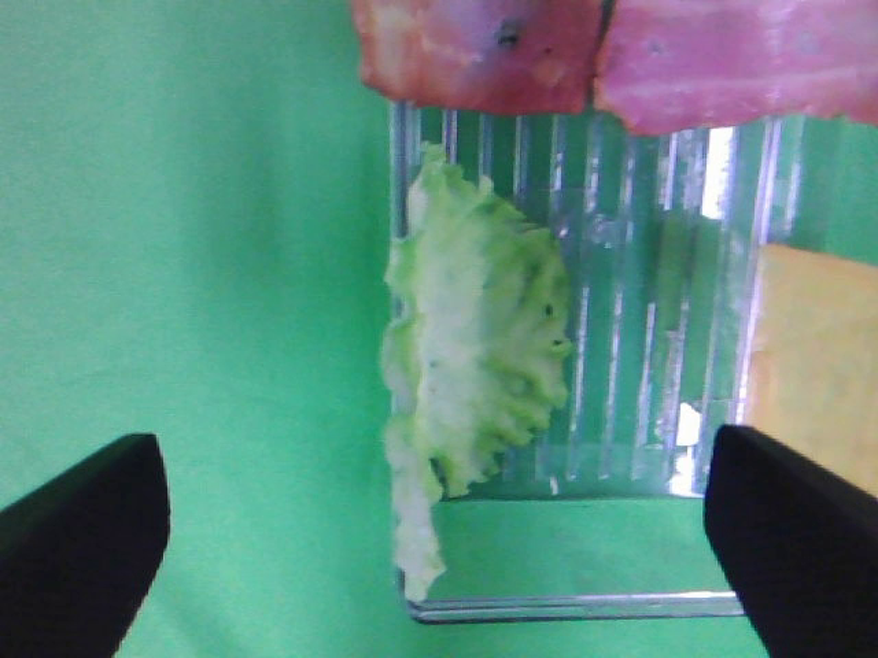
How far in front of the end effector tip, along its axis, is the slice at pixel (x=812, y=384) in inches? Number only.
2.9
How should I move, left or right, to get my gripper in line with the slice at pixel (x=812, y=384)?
right
